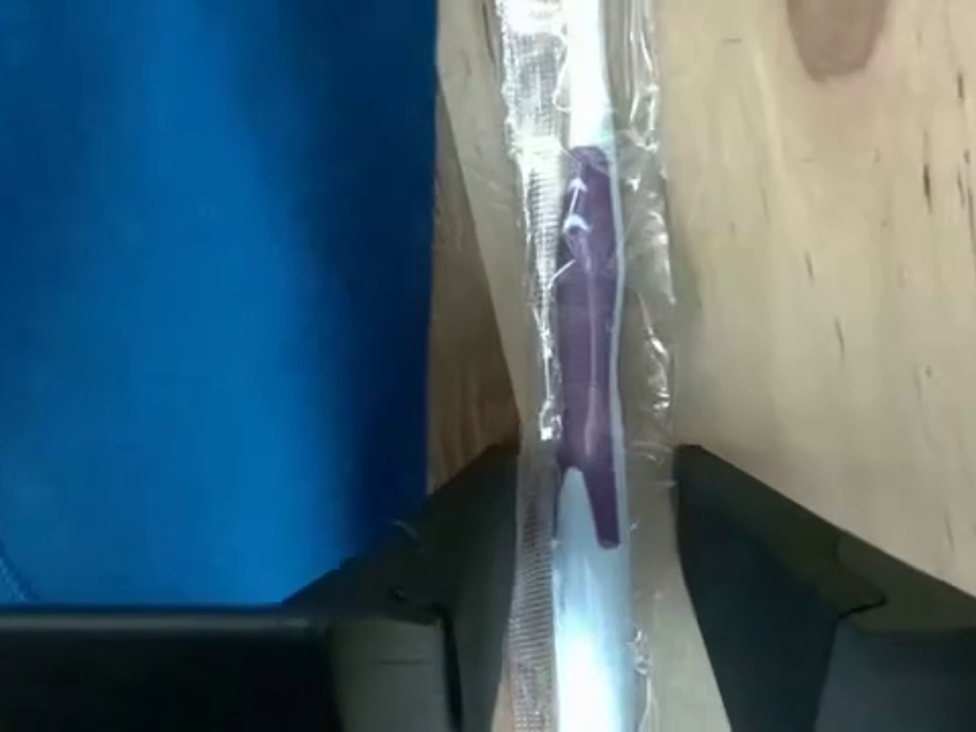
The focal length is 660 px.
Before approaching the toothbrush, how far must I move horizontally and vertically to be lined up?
1 millimetre to the left, 28 millimetres down
